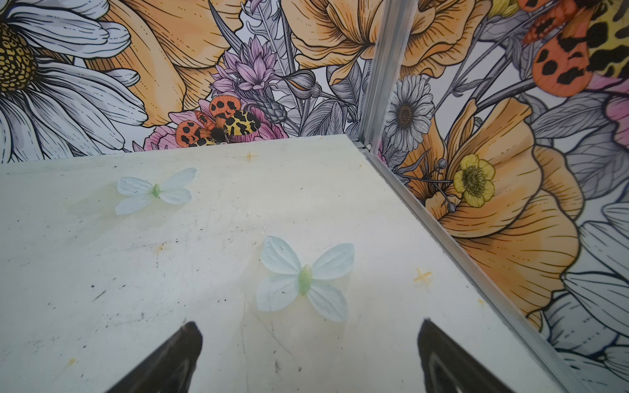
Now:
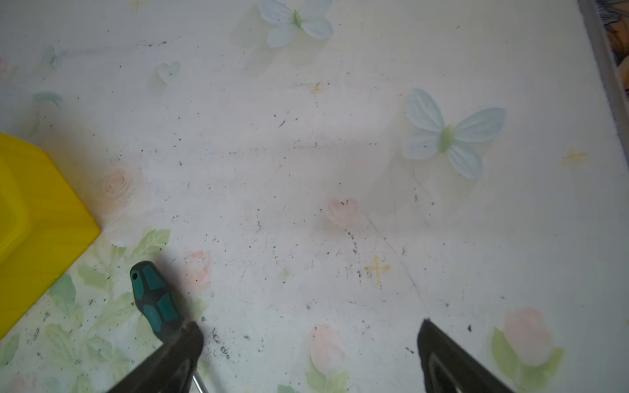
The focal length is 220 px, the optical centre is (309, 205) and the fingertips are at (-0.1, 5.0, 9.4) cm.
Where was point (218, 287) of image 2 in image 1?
out of view
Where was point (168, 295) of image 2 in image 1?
out of view
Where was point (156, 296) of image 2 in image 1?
out of view
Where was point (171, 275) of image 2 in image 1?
out of view
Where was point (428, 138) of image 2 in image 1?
[286, 283]
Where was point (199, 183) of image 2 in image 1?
out of view
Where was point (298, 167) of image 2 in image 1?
[100, 360]
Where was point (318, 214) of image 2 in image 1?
out of view
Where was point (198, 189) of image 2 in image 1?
out of view
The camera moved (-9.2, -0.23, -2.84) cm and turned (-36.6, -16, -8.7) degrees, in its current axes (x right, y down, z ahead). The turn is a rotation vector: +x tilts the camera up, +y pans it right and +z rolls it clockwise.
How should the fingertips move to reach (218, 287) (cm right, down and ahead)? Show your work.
Match in image 1: out of view, so can't triangulate
Estimated depth ≈ 23.8 cm
Right of the camera ≈ -9.9 cm
Down from the camera ≈ 8.3 cm
Offset = (right, down, depth) - fingertips = (-9.9, 8.3, 23.8) - (-0.1, 5.0, 9.4) = (-9.8, 3.3, 14.4) cm
Between the fingers? no
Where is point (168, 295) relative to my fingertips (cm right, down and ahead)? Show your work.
Match in image 1: out of view, so can't triangulate
Estimated depth ≈ 22.2 cm
Right of the camera ≈ -14.2 cm
Down from the camera ≈ 8.4 cm
Offset = (right, down, depth) - fingertips = (-14.2, 8.4, 22.2) - (-0.1, 5.0, 9.4) = (-14.1, 3.4, 12.8) cm
Between the fingers? no
